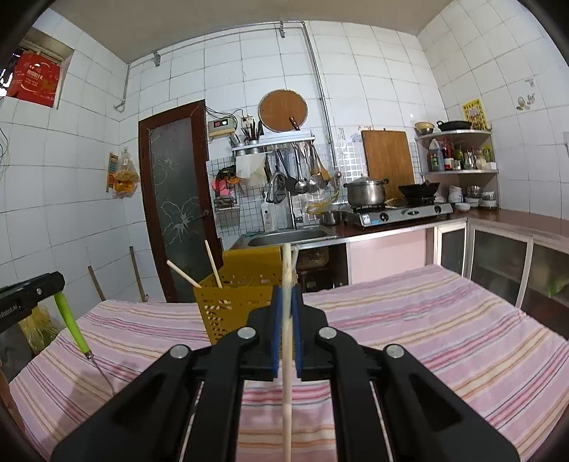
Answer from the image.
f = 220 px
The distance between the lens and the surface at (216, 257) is 1.67m.
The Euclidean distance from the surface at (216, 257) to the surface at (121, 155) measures 1.29m.
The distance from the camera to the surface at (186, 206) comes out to 1.61m.
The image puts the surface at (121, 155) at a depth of 1.45m.
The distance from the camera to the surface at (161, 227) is 1.63m.
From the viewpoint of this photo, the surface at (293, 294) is 0.11m away.
